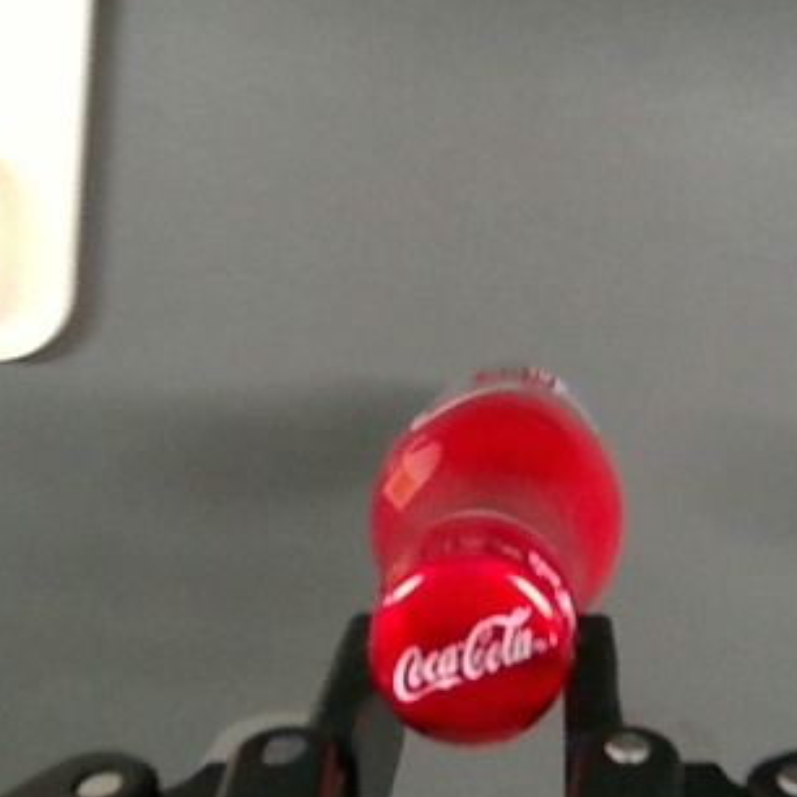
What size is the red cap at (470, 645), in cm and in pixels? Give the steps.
True size ≈ 2.6 cm
Opposite edges: (371, 645), (574, 645)
Apparent size = 574 − 371 = 203 px
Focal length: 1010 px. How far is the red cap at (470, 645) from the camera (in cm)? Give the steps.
Depth = focal length × true size ÷ apparent size = 1010 × 2.6 ÷ 203 = 12.9 cm
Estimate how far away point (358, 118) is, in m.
0.444
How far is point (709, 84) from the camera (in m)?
0.439
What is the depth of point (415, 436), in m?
0.194
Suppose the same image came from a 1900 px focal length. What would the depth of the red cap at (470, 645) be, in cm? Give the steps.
Depth = focal length × true size ÷ apparent size = 1900 × 2.6 ÷ 203 = 24.3 cm
